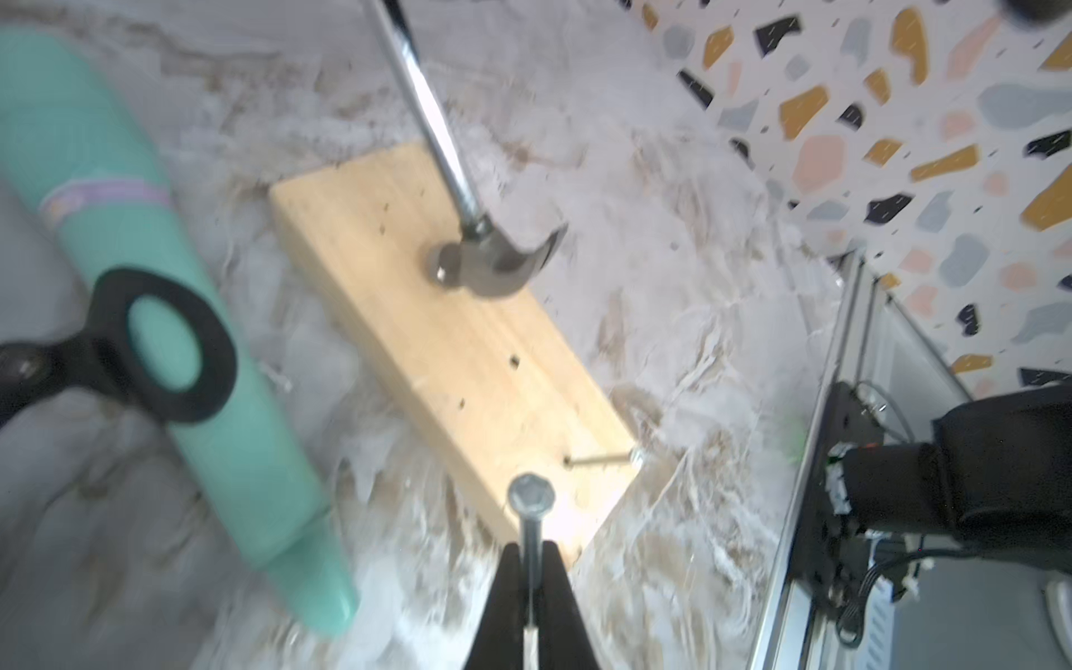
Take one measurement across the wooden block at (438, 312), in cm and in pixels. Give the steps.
Physical size ≈ 19.7 cm
Endpoints: (333, 167), (596, 530)
Apparent size = √((596 − 333)² + (530 − 167)²) = 448 px
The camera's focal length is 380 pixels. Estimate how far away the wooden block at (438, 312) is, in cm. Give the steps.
Distance = focal length × physical size / apparent size = 380 × 19.7 / 448 = 16.7 cm
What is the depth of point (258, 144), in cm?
19.7
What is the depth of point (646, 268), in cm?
30.4
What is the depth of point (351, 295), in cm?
15.8
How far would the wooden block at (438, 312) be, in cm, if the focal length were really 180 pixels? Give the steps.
Distance = focal length × physical size / apparent size = 180 × 19.7 / 448 = 7.9 cm
